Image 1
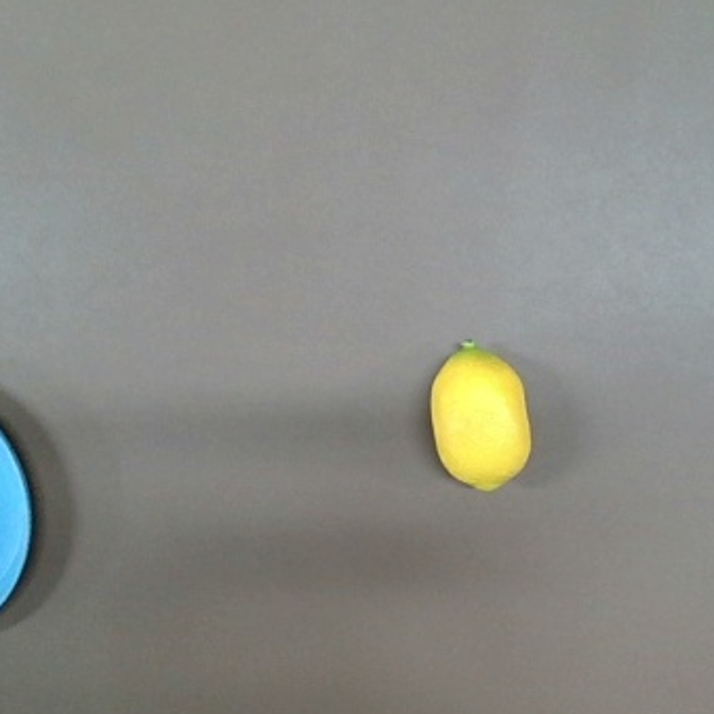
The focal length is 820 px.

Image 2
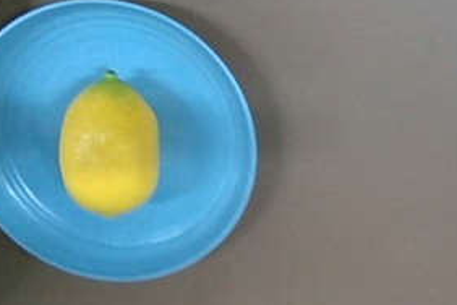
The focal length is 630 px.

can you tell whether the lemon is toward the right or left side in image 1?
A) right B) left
A
